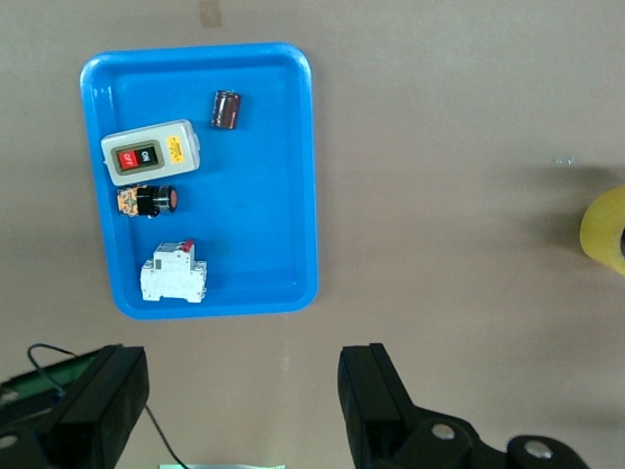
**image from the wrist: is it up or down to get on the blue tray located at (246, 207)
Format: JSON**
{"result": "up"}

